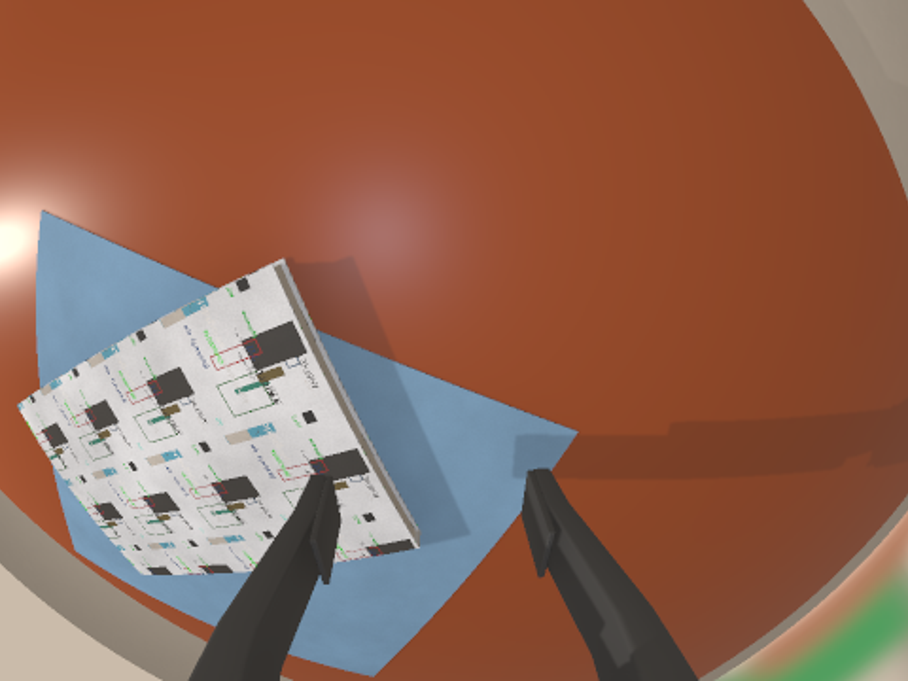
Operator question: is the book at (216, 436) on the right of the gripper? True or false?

false

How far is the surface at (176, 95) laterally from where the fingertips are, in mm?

left: 100

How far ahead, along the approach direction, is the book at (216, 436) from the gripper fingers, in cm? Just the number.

2.7

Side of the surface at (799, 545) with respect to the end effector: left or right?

right

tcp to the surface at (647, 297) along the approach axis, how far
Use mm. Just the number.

32

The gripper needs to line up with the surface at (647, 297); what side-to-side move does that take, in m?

right: 0.089

